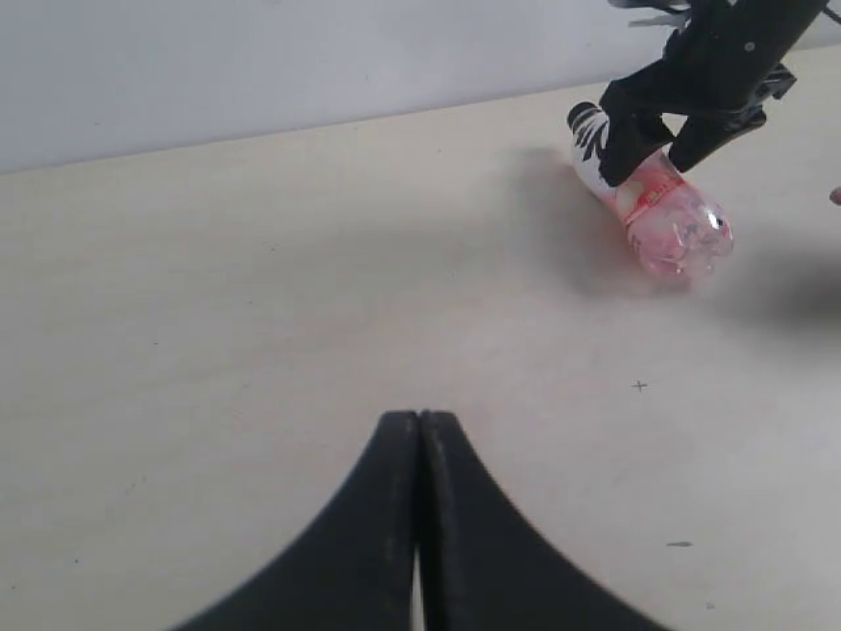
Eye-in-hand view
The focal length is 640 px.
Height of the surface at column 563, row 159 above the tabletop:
0 cm
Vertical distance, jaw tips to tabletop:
24 cm
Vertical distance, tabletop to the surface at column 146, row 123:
3 cm
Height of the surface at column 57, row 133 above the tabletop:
3 cm
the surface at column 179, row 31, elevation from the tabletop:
11 cm
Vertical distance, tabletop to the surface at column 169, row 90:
6 cm
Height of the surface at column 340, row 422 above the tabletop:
0 cm
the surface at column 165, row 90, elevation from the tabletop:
6 cm
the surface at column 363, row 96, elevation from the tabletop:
2 cm
